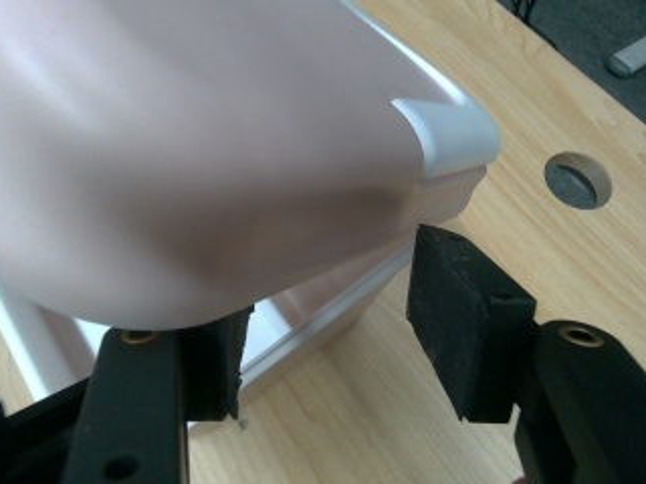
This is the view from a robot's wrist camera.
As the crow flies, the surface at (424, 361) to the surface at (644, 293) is 16.2 cm.
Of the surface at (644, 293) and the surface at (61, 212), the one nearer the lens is the surface at (61, 212).
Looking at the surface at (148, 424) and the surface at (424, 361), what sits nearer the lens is the surface at (148, 424).
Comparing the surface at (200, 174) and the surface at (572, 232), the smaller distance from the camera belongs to the surface at (200, 174).
